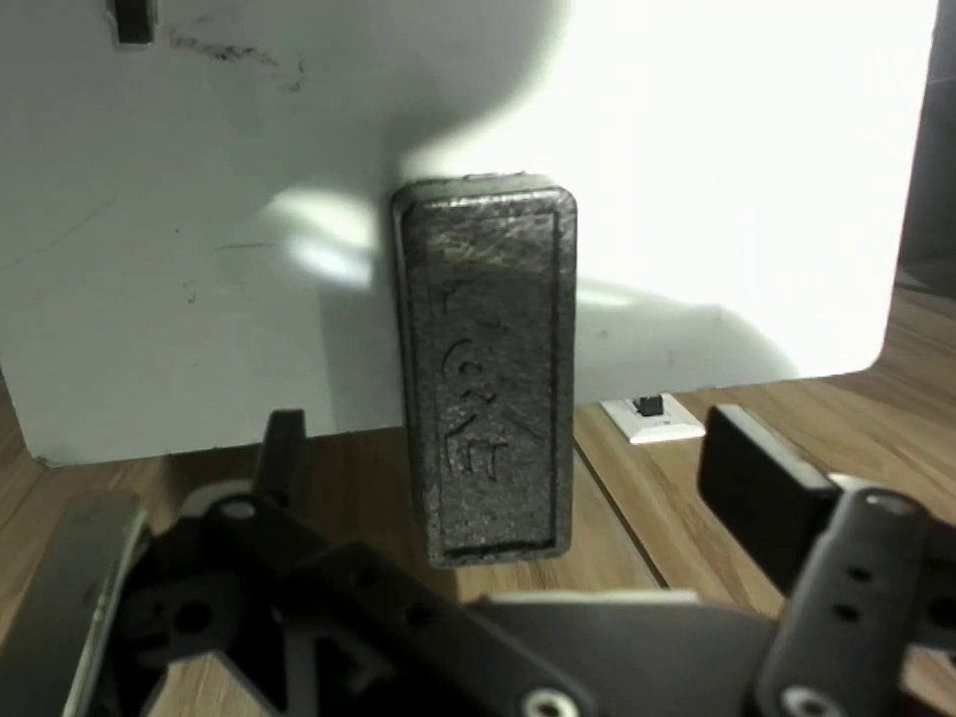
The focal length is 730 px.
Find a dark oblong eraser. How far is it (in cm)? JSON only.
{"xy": [485, 227], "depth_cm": 20.2}
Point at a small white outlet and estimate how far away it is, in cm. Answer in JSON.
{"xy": [671, 426], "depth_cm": 76.4}
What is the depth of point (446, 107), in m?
0.220
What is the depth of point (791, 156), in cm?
22.4
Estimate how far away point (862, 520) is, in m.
0.111
